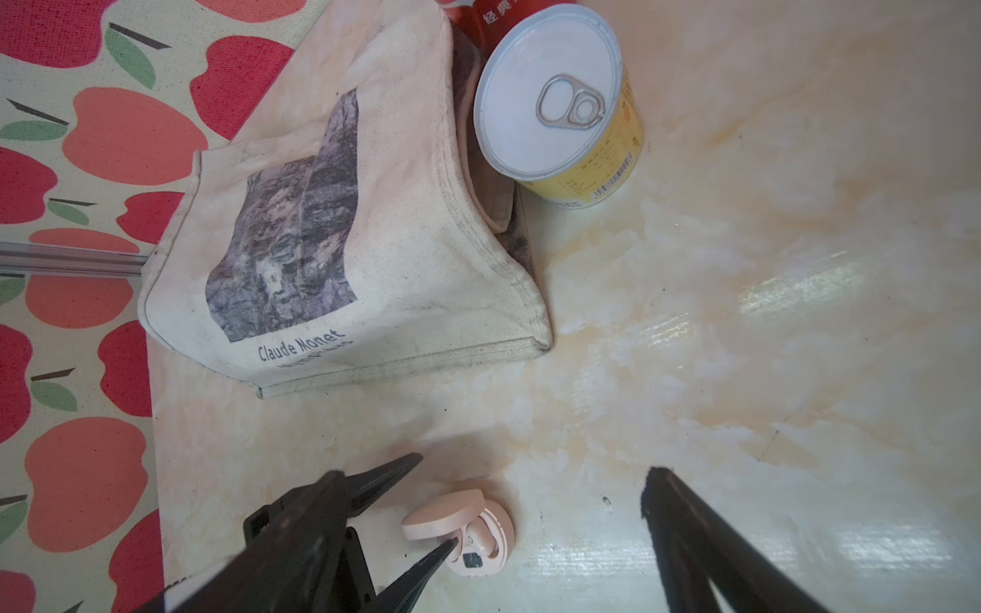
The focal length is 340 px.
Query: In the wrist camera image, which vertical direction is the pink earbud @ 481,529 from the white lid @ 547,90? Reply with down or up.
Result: Down.
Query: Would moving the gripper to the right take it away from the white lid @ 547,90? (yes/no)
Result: No.
